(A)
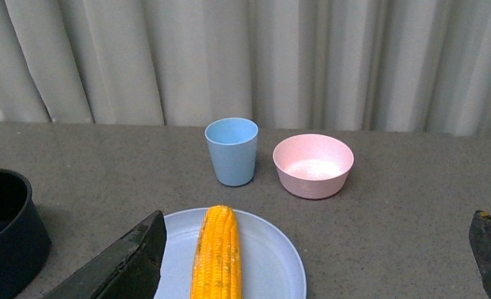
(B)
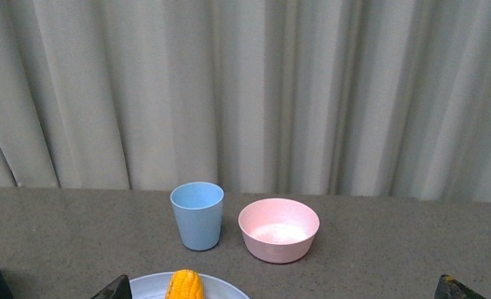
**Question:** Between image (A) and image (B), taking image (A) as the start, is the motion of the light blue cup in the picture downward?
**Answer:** Yes.

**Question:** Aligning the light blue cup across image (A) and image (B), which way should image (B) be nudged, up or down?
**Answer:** Up.

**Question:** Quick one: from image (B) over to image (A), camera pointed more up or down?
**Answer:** Down.

